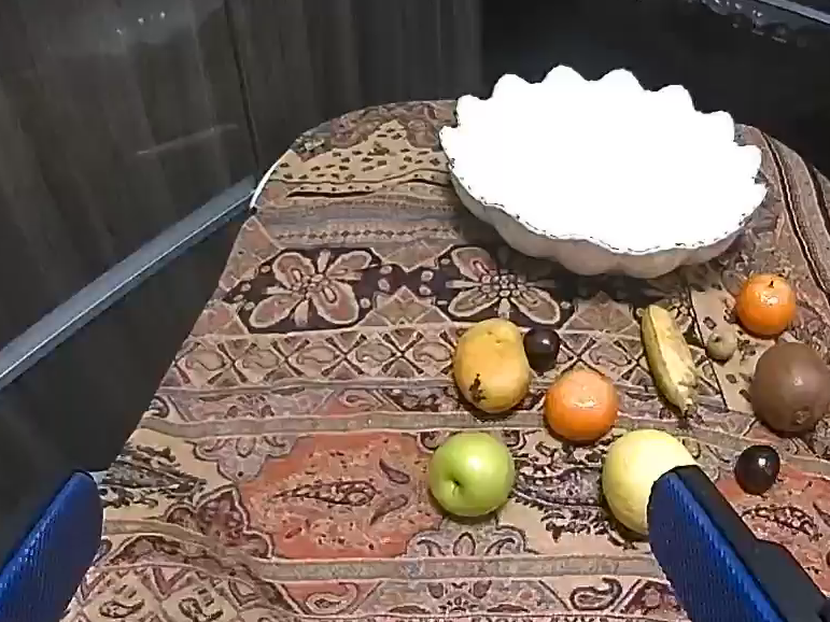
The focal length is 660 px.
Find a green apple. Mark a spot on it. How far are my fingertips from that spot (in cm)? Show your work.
Where the fingertips would meet: pixel (371, 453), depth ~ 13.1 cm
Green apple: pixel (468, 470), depth ~ 34.4 cm
Forward = object depth - fingertip depth = 34.4 - 13.1 = 21.3 cm
Right of the fingertips ~ 5.2 cm
Down from the fingertips ~ 6.8 cm
Distance = sqrt(forward**2 + right**2 + down**2) = sqrt(21.3**2 + 5.2**2 + 6.8**2) = 23.0 cm
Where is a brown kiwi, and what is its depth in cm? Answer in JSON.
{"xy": [791, 387], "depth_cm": 35.7}
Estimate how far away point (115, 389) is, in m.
0.695
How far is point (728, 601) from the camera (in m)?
0.077
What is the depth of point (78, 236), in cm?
58.9
